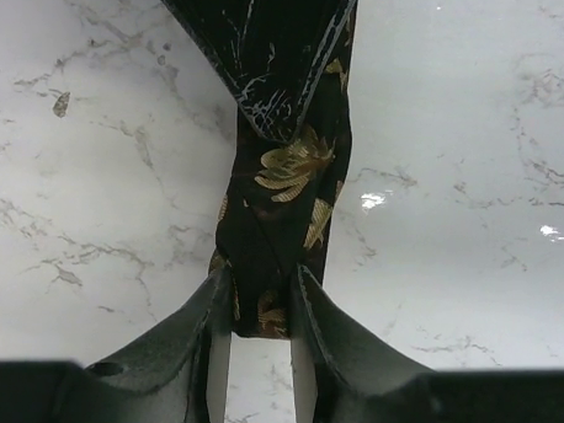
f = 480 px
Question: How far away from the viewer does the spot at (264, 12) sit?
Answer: Around 0.130 m.

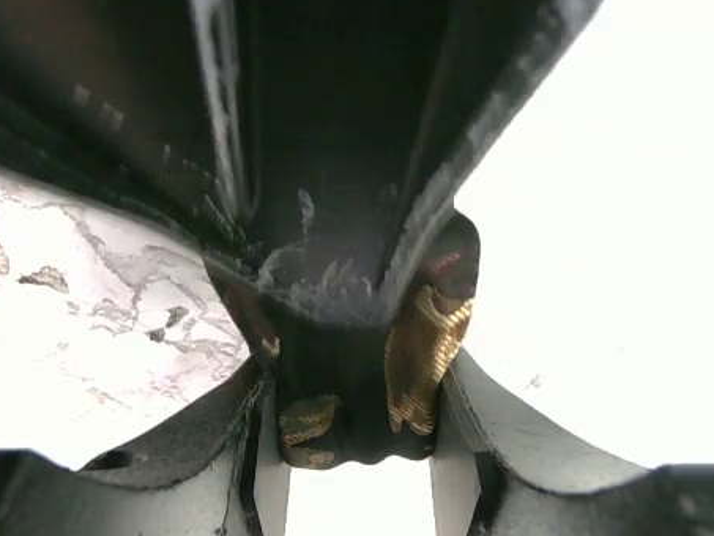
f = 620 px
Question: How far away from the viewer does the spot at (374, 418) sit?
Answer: Around 0.118 m.

